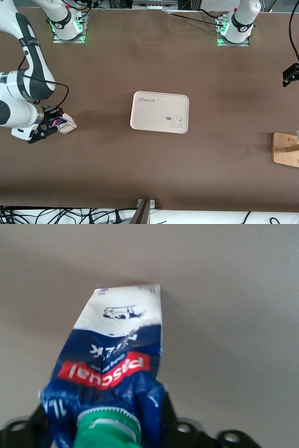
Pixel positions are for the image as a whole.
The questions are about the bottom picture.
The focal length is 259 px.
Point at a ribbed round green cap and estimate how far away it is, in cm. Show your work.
Location: (110, 446)
Opposite edges: (75, 438), (140, 438)
Size in pixels = 140 - 75 = 65 px
Actual size ≈ 3.1 cm
Distance = focal length · actual size / size in pixels = 259 · 3.1 / 65 = 12.4 cm
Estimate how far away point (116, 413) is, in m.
0.125
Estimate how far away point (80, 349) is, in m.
0.174
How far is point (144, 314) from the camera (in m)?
0.215
